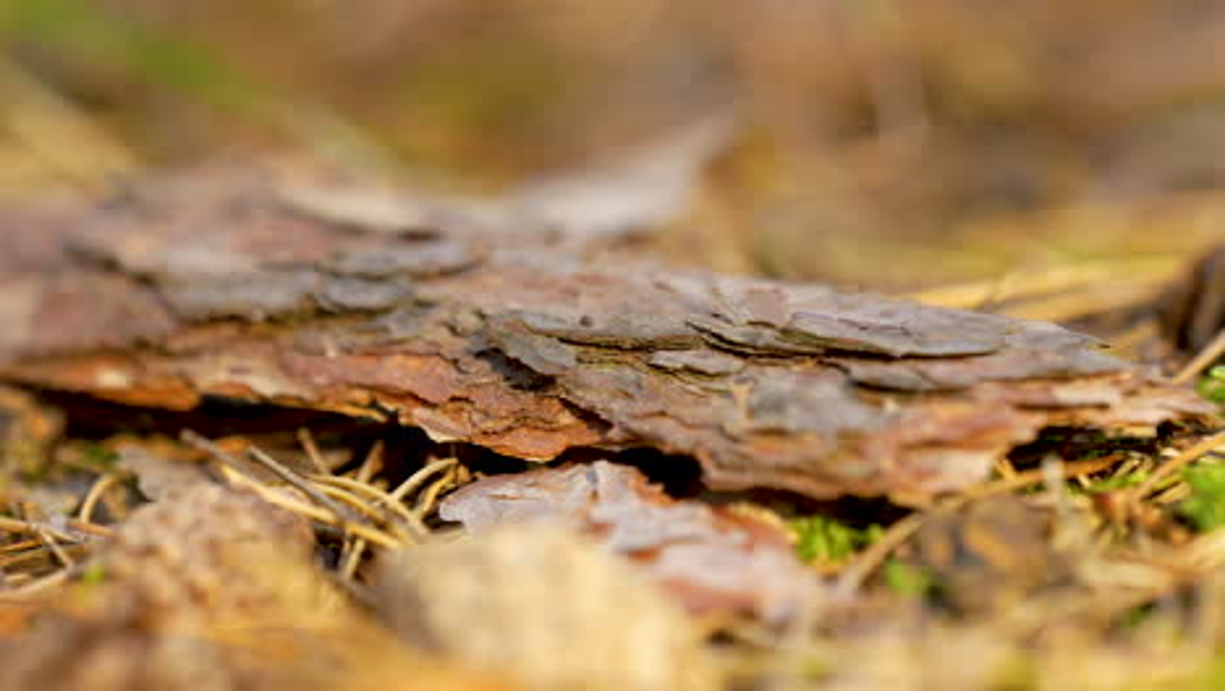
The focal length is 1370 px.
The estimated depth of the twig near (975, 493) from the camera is 16 cm.
